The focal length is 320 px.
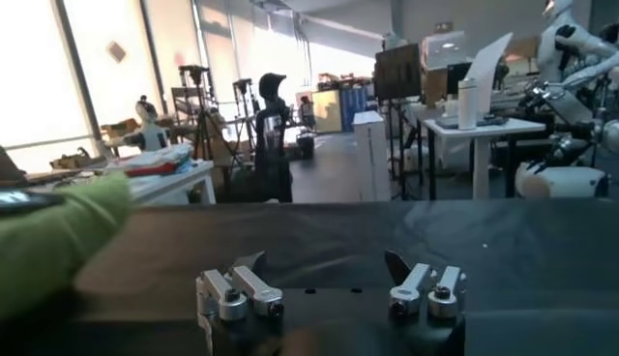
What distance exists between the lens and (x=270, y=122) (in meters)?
2.08

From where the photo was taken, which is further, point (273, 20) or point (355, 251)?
point (273, 20)

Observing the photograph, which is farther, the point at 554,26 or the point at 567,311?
the point at 554,26

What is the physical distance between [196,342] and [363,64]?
23.617ft

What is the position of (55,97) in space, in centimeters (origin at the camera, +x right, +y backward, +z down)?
(-287.5, -354.4, -97.3)

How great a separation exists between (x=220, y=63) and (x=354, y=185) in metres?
4.13

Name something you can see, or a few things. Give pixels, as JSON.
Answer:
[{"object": "shirt", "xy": [53, 242]}]

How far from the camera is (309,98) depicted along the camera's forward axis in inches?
267.95

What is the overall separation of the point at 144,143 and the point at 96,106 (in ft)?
5.33

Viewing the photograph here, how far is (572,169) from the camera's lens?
2330mm

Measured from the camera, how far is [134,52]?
4.49 metres

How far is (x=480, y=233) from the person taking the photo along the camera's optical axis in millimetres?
455

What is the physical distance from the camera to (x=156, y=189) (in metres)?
1.08

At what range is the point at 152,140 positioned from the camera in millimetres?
3025

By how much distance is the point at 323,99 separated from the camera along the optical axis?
6.78 metres

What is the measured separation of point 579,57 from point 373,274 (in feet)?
9.01

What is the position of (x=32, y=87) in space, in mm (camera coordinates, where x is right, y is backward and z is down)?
(-2953, -3341, -1018)

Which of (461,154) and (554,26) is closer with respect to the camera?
(554,26)
